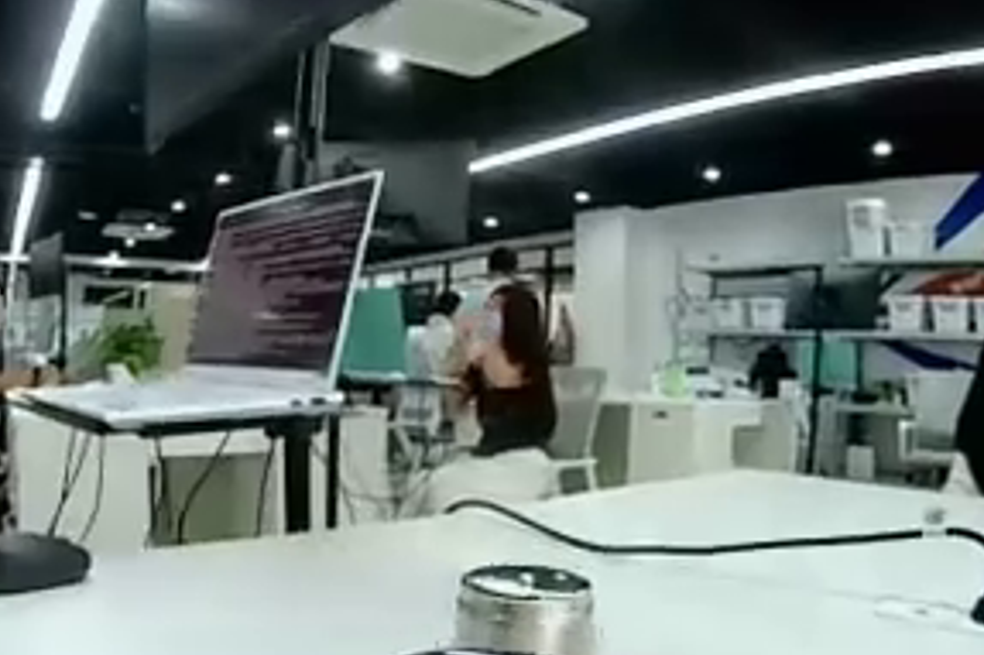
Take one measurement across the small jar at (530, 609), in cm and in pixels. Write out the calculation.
Physical size: about 4.2 cm
Opposite edges: (456, 598), (592, 620)
Apparent size = sqrt((592 - 456)^2 + (620 - 598)^2) = 138 px
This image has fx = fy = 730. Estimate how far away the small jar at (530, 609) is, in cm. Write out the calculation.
Distance = focal length * physical size / apparent size = 730 * 4.2 / 138 = 22.2 cm
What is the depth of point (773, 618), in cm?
42.9
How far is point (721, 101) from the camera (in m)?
3.725
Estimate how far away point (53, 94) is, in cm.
359.5
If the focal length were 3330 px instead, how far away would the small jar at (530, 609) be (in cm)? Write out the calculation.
Distance = focal length * physical size / apparent size = 3330 * 4.2 / 138 = 101.3 cm
